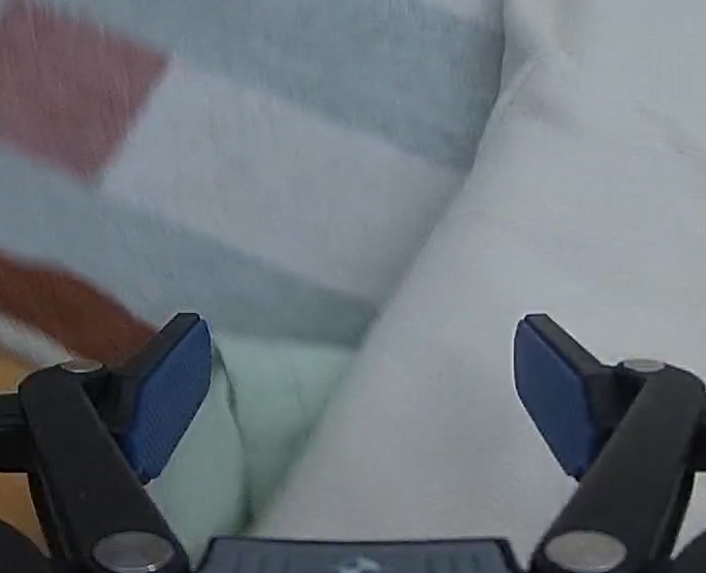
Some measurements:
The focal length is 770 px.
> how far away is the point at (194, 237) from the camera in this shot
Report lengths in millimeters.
241 mm.
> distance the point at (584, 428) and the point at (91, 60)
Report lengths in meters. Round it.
0.22 m.
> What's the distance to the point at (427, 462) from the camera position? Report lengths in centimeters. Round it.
21 cm.
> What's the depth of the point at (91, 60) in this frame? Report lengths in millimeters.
253 mm.
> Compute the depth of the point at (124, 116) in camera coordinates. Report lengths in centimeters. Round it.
25 cm.
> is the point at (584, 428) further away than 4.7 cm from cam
Yes.
